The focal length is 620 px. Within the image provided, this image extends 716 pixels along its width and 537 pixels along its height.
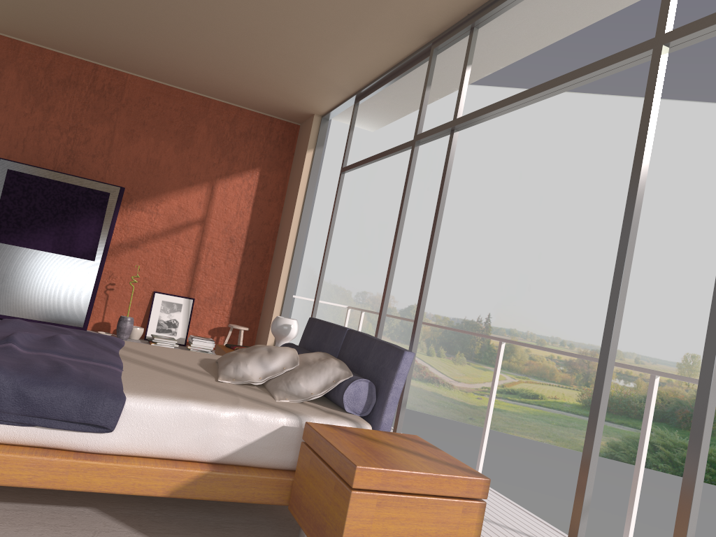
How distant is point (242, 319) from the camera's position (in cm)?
740

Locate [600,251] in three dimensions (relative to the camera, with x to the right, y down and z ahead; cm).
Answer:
(858, -61, 2195)

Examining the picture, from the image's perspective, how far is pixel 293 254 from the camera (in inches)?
276

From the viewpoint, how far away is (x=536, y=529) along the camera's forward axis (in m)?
3.48

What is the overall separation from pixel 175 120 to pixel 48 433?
17.3 feet

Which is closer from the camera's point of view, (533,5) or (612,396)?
(533,5)

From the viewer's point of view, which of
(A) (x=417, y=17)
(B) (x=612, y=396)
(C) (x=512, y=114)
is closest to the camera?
(A) (x=417, y=17)

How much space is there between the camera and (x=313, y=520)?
2.41 meters

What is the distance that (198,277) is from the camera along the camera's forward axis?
721 cm

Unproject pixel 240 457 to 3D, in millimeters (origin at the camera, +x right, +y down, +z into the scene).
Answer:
(-520, 834, 2735)

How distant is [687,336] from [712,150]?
21.1 feet

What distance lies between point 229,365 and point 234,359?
0.21 feet

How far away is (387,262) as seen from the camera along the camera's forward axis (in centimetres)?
2427

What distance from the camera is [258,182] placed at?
24.4ft

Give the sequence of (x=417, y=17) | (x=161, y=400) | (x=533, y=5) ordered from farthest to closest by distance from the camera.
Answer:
(x=417, y=17) → (x=533, y=5) → (x=161, y=400)

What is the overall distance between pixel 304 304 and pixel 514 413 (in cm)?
909

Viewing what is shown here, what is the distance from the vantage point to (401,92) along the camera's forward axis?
5853 mm

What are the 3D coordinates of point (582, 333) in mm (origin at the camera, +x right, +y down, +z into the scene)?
(7907, 2299, 21809)

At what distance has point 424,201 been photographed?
24097mm

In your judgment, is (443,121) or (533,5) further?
(443,121)

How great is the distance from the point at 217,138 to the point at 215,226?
1.03 meters

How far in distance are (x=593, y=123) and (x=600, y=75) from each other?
21467 mm

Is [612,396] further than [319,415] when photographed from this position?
Yes
